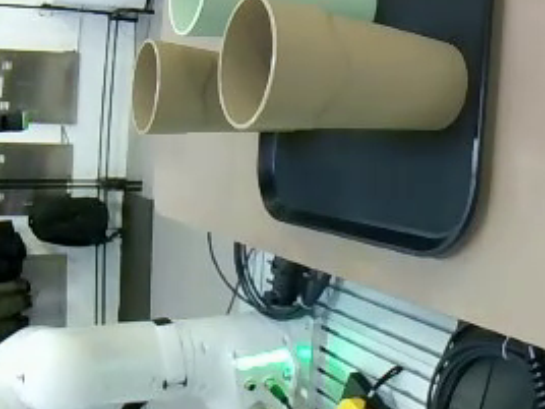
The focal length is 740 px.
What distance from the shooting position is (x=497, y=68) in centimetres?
48.3

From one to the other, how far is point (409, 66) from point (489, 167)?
8.9cm

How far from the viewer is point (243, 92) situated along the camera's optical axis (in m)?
0.500

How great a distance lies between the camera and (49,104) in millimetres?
4268

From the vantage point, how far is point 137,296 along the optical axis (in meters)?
4.471

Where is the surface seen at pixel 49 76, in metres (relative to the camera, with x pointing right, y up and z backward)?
(-1.337, 0.781, -4.248)

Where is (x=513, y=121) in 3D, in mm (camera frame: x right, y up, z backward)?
(158, 58, -468)

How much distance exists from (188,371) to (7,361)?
0.794 feet

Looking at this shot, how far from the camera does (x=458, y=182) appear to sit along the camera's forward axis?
51.2 centimetres

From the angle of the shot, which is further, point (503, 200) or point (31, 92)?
point (31, 92)

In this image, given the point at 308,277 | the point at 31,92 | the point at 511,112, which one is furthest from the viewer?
the point at 31,92

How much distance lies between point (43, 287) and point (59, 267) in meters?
0.160

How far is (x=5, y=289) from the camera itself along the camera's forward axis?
154.28 inches

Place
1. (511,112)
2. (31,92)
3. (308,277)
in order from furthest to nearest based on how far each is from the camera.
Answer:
(31,92), (308,277), (511,112)

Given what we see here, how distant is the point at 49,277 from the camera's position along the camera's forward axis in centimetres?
436.5

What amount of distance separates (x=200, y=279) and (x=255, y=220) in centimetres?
270.3

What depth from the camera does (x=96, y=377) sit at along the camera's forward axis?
86.7 centimetres

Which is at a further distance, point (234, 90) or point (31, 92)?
point (31, 92)

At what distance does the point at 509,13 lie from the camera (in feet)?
1.552

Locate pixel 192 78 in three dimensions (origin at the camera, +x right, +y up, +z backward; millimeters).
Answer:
(-71, 111, -639)

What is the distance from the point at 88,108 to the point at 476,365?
13.080ft

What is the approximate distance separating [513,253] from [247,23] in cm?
23.5

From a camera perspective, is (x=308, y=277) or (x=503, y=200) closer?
(x=503, y=200)
